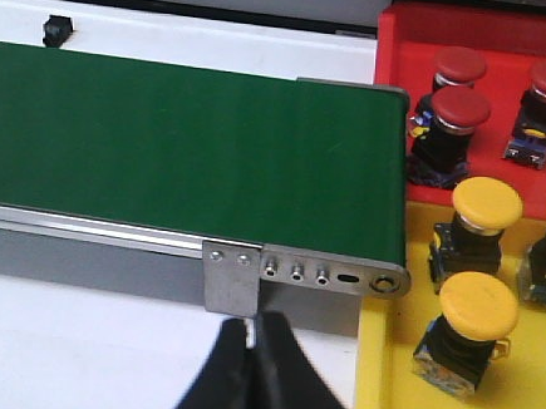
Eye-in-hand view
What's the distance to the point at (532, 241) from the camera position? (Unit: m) Estimated at 0.417 m.
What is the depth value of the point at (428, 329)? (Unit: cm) About 35.1 cm.
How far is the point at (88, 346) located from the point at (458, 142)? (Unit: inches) Around 10.7 in, point to point.
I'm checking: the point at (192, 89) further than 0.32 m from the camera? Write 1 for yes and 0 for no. 1
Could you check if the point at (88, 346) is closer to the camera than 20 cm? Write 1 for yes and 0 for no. 0
